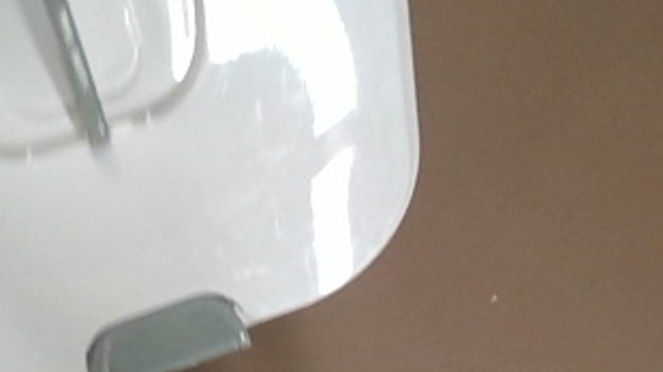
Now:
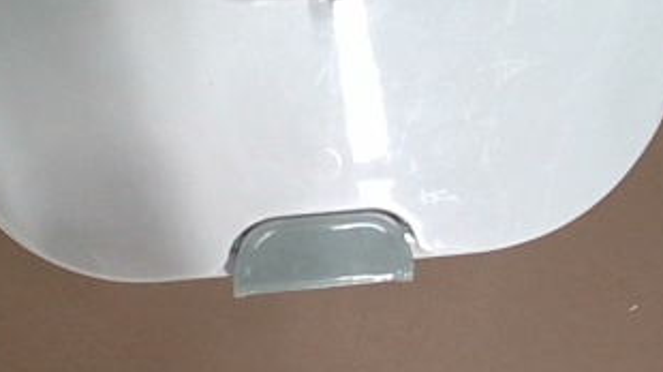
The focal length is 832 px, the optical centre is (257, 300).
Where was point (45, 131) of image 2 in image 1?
out of view
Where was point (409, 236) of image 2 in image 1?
[236, 309]
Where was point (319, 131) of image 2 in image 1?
[131, 244]
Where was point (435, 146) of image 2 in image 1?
[233, 232]
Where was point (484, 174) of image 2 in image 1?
[283, 243]
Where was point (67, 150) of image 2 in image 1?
out of view
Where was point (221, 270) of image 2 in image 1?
out of view
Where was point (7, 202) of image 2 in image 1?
out of view
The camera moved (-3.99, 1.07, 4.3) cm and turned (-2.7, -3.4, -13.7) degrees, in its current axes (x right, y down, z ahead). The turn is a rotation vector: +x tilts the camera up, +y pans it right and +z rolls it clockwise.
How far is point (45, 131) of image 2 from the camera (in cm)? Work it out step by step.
Same point in image 1: out of view, so can't triangulate
Estimated depth ≈ 25.5 cm
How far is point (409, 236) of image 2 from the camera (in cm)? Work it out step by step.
Same point in image 1: (236, 309)
Lens distortion: small
Without the rotation = (236, 309) rotated by (2.7, 3.4, 13.7) degrees = (288, 271)
Parallax in x = 288 - 409 = -121 px
Pixels from centre = 288 - 257 = 31 px
Depth = (focal length * move right - pixels from centre * move ahead) / parallax = (832 * (-3.99) - 31 * 4.3) / (-121) = (-3319.68 - 133.3) / (-121) = -3452.98 / (-121) = 28.5 cm
